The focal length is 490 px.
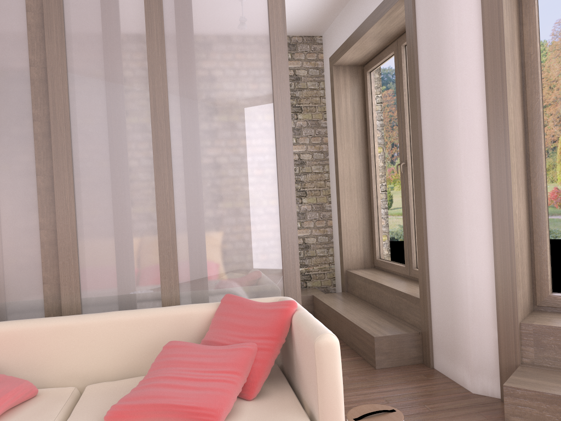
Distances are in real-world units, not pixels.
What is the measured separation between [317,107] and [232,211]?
3.34 meters

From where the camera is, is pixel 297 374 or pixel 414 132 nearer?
pixel 297 374

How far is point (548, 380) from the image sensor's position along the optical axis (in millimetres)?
2584

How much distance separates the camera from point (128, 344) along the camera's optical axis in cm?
244

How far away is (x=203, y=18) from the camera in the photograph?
9.07ft

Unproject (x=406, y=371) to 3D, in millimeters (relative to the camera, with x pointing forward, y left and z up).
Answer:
(3512, -909, -1162)

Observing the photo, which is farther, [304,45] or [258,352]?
[304,45]

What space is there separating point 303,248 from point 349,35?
241 cm

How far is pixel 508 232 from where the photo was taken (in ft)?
9.38

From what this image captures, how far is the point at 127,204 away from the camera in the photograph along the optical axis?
274 centimetres

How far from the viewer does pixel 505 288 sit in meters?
2.88

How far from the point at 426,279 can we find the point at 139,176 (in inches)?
83.9

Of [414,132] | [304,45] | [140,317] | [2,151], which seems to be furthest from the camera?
[304,45]

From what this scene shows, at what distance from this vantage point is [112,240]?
2.72 meters

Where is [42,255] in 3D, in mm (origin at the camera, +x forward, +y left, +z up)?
(2683, 1315, -247)

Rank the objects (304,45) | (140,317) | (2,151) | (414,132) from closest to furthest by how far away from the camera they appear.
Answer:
(140,317) → (2,151) → (414,132) → (304,45)

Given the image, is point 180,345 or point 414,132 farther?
point 414,132

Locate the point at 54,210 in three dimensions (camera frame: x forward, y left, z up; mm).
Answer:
(2696, 1254, 2)

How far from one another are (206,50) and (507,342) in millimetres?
2460

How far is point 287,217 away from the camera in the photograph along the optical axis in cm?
285

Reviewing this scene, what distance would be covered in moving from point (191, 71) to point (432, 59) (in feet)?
5.45

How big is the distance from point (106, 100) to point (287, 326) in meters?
1.60

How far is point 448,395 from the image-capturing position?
3.05 meters
